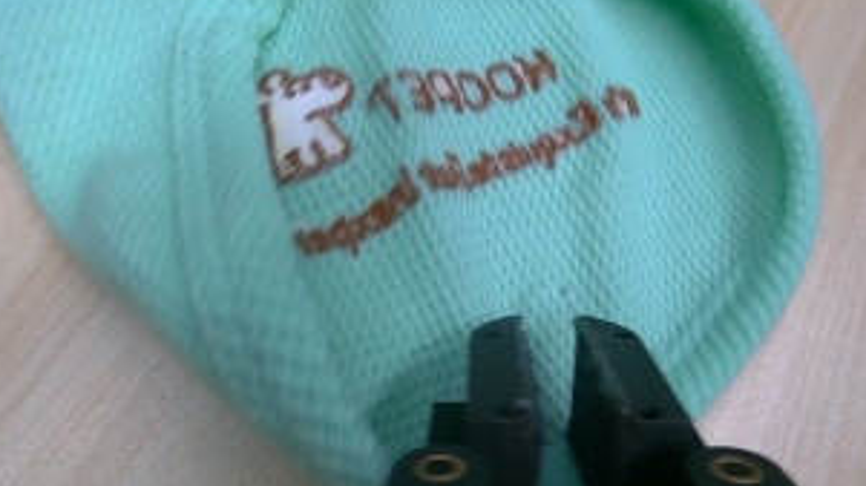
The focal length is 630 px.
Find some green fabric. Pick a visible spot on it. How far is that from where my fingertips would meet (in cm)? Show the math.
Where the fingertips would meet: pixel (548, 372), depth ≈ 11.4 cm
Green fabric: pixel (631, 219), depth ≈ 11.2 cm
Forward = object depth − fingertip depth = 11.2 − 11.4 = -0.2 cm
Right of the fingertips ≈ 1.5 cm
Down from the fingertips ≈ -2.7 cm
Straight-line distance = √(forward² + right² + down²) = √((-0.2)² + 1.5² + (-2.7)²) = 3.1 cm
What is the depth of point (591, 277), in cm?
10.6
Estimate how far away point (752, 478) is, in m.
0.07
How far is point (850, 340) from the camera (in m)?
0.13
